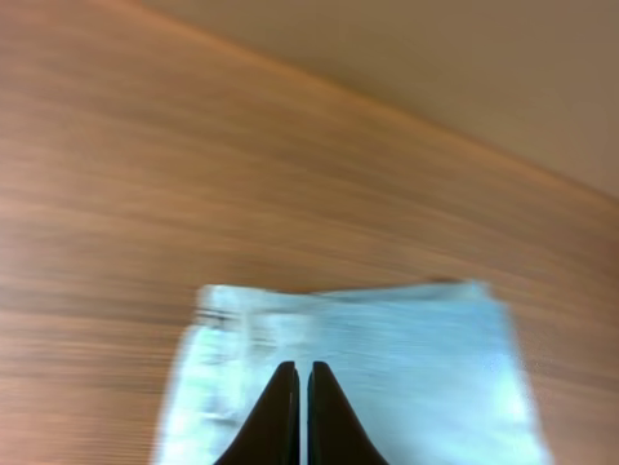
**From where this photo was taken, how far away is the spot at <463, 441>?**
It's roughly 330 mm from the lens.

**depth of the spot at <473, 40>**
Depth: 325 mm.

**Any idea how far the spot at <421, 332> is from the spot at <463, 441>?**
approx 90 mm

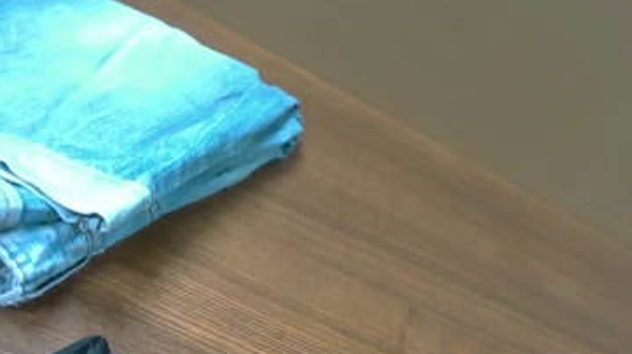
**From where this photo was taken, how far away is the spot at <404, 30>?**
It's roughly 574 mm from the lens.

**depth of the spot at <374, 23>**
Depth: 578 mm.

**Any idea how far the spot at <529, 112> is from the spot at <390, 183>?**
approx 198 mm

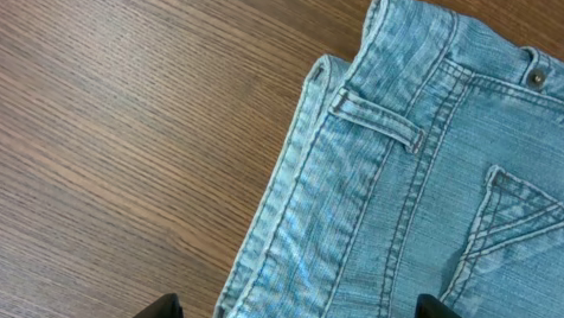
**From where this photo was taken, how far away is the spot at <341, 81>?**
It's roughly 181 mm from the lens.

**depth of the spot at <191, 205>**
Depth: 207 mm.

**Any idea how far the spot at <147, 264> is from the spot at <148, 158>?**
approx 56 mm

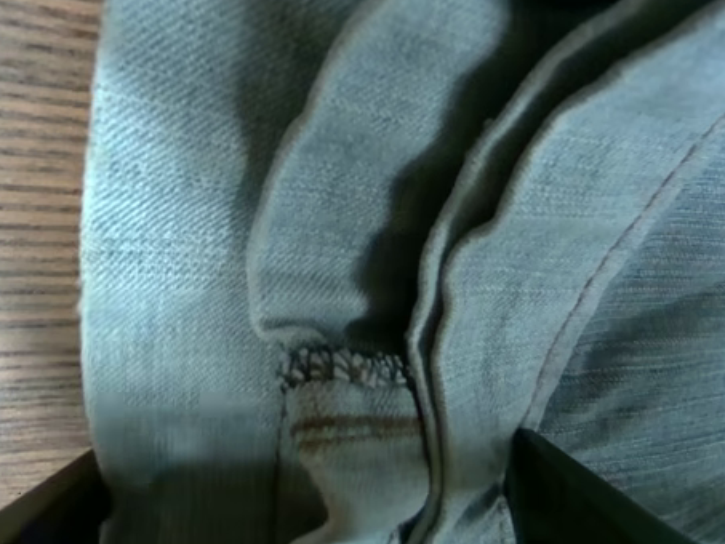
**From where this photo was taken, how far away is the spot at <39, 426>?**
It's roughly 92 mm from the lens.

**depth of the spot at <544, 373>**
Depth: 104 mm.

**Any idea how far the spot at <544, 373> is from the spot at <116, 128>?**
approx 87 mm

